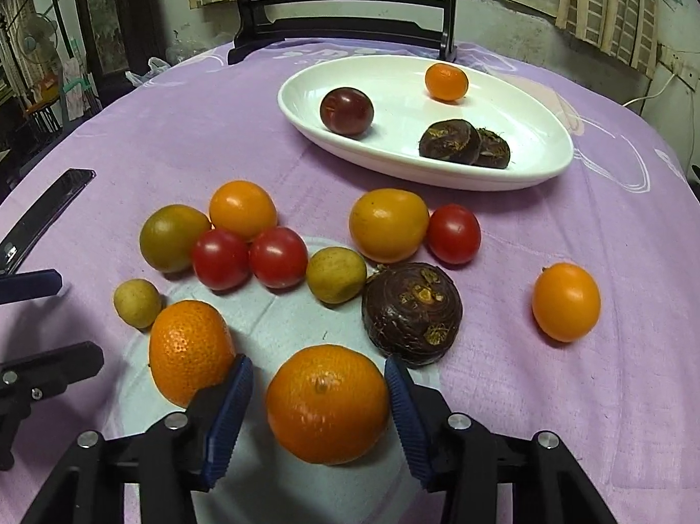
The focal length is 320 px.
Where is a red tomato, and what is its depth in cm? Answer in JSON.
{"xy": [277, 252], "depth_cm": 14.4}
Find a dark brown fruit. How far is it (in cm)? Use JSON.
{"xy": [410, 303], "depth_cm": 12.1}
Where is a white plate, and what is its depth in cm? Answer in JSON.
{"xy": [493, 104], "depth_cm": 25.6}
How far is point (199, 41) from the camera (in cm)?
107.4
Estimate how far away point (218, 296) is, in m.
0.158
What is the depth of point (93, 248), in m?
0.189
